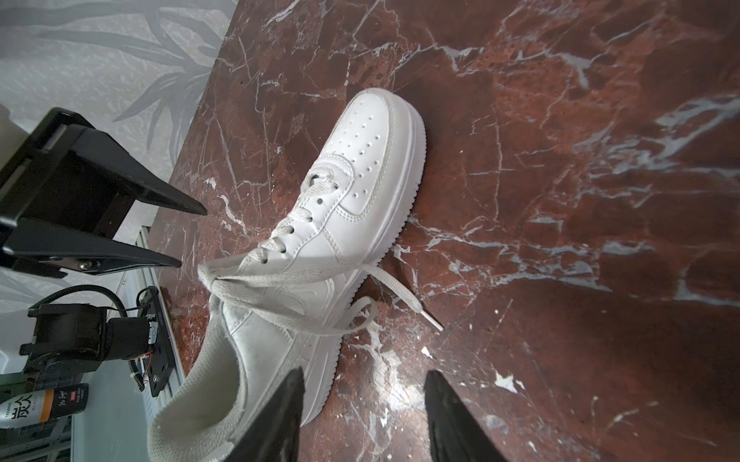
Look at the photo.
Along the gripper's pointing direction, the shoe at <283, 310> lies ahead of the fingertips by 6.4 centimetres.
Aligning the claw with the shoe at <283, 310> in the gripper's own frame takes 4.6 centimetres left and 2.6 centimetres down.
